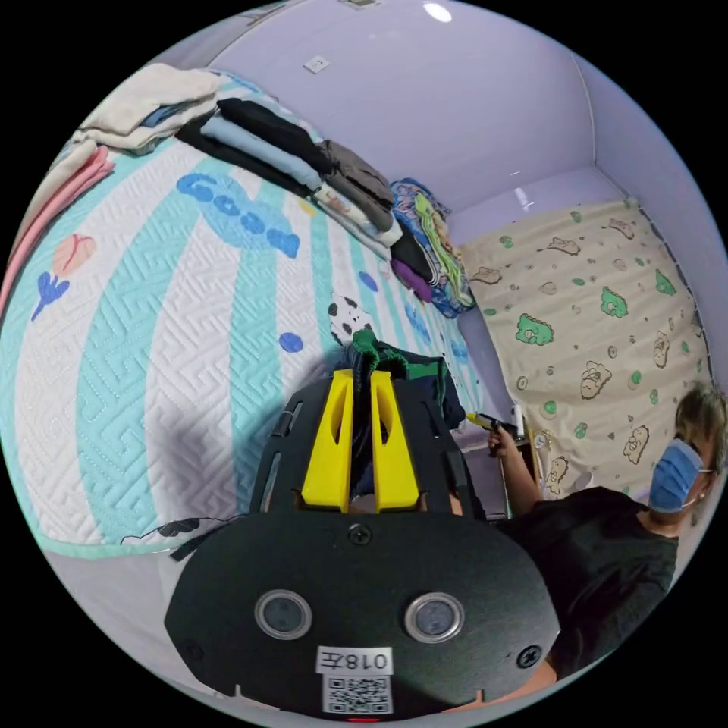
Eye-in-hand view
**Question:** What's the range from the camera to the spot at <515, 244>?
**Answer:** 131.6cm.

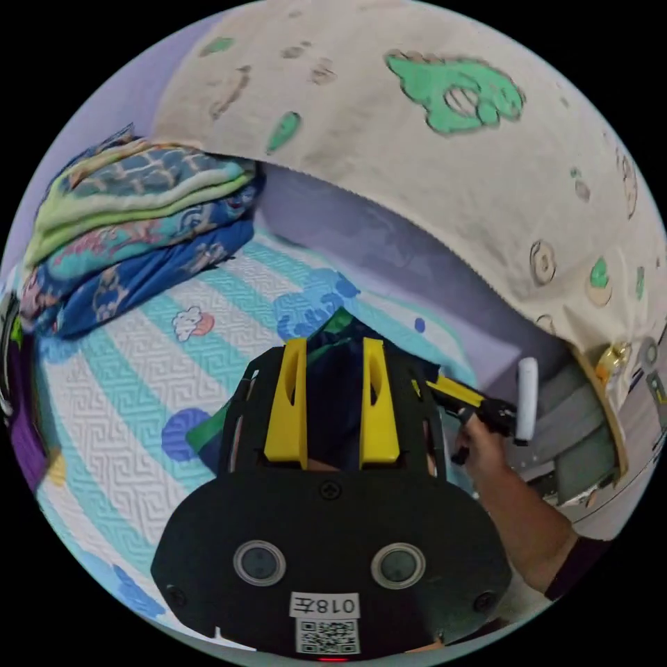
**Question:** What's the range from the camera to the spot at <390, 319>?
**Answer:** 50.4cm.

